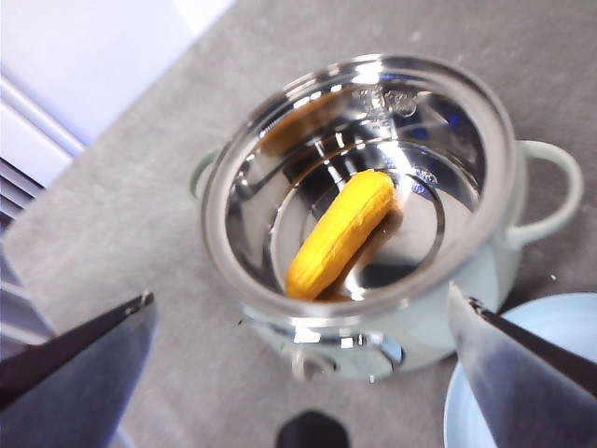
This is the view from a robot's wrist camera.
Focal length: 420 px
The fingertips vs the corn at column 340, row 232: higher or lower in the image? The fingertips are lower in the image.
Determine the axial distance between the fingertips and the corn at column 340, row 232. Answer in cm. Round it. The corn at column 340, row 232: 20 centimetres.
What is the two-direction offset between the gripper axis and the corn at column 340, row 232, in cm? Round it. The sideways and vertical offset from the gripper's axis to the corn at column 340, row 232 is 3 centimetres to the right and 6 centimetres down.
